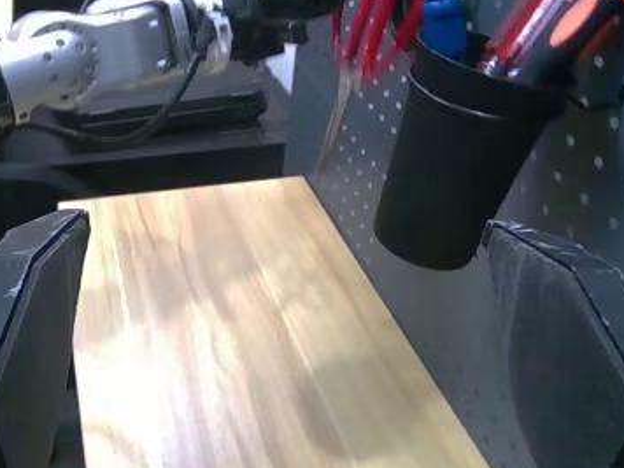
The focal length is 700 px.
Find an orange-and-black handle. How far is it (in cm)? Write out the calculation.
Pixel: (586, 18)
Edges: (556, 14), (592, 50)
Span in the image = sqrt((592 - 556)**2 + (50 - 14)**2) = 51 px
True span ~ 2.6 cm
Depth = focal length * true span / span in the image = 700 * 2.6 / 51 = 35.7 cm
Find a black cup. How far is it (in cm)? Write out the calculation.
Pixel: (470, 130)
Edges: (401, 122), (509, 188)
Span in the image = sqrt((509 - 401)**2 + (188 - 122)**2) = 127 px
True span ~ 6.6 cm
Depth = focal length * true span / span in the image = 700 * 6.6 / 127 = 36.4 cm
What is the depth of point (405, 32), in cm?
48.8
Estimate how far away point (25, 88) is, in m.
0.395
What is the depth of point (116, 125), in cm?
108.6
